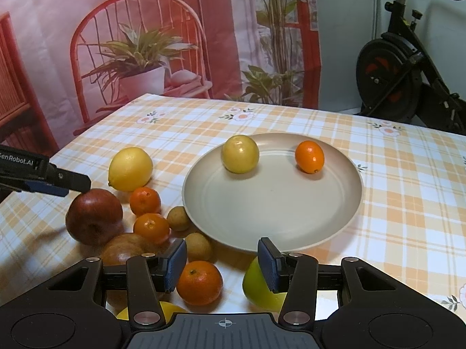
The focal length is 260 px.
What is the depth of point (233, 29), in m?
0.721
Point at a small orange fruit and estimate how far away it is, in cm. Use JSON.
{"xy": [309, 156], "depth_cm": 28.3}
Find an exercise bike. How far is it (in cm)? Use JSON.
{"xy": [411, 65], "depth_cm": 81.9}
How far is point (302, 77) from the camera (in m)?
0.929
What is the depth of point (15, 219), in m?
0.322
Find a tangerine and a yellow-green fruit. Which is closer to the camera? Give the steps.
Tangerine: pixel (199, 282), depth ≈ 18.1 cm
Yellow-green fruit: pixel (240, 154), depth ≈ 29.8 cm
Compare the depths: 18.1 < 29.8
Closer to the camera: tangerine
